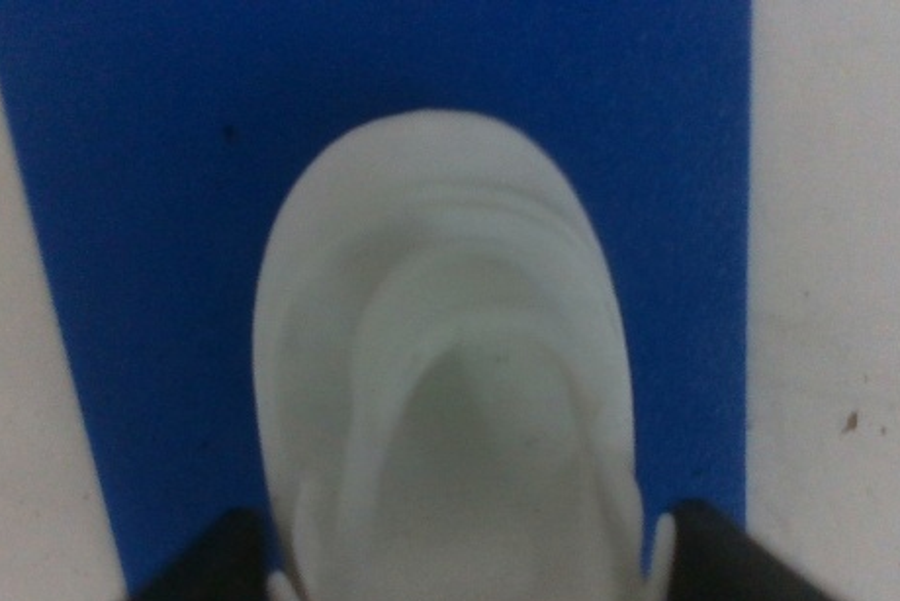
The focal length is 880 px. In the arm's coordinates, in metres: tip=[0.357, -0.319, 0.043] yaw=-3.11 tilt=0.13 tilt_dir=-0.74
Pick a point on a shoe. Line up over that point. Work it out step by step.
Shoe: at (454, 372)
Where the gripper would land: (472, 564)
Error right in the picture ≈ -0.001 m
Error up in the picture ≈ 0.025 m
Picture right, in the arm's axes = (cos(yaw), sin(yaw)) = (cos(-3.11), sin(-3.11)) = (-1.000, -0.032)
Picture up, in the arm's axes = (-sin(yaw), cos(yaw)) = (0.032, -1.000)
Move = error right × picture right + error up × picture up = -0.001 × (-1.000, -0.032) + 0.025 × (0.032, -1.000) = (0.002, -0.025) m
New position = tip + move = (0.357, -0.319) + (0.002, -0.025) = (0.359, -0.344) m
Length of the move = √(0.002² + (-0.025)²) = 0.025 m
Lined up already (within 0.02 m)? 0.025 ≥ 0.02, so no
